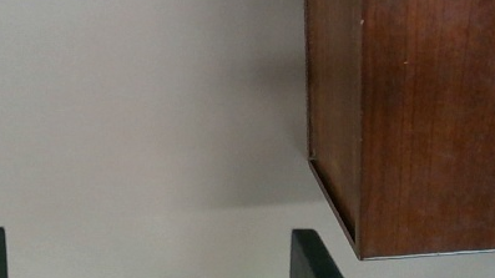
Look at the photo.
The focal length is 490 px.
To center on the box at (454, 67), the arm must translate right.
The forward offset of the box from the gripper's fingertips along the approach axis is 25 cm.
The gripper, to aim squarely at the box, must move in the image up.
